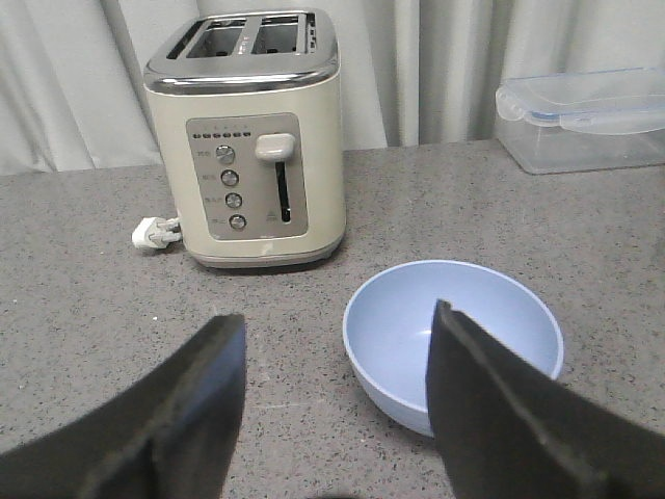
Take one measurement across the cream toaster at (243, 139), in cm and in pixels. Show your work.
Real span ≈ 14.0 cm
Edges: (159, 143), (339, 135)
Span in pixels = √((339 − 159)² + (143 − 135)²) = 180 px
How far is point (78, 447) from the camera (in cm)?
6.6
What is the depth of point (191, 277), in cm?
46.7
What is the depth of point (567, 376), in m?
0.354
